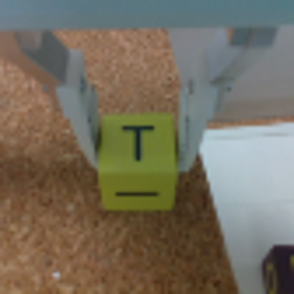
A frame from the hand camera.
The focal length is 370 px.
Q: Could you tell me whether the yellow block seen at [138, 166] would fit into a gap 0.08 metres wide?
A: Yes.
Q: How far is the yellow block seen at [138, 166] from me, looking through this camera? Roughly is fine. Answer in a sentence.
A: The camera is 0.16 metres from the yellow block seen at [138, 166].
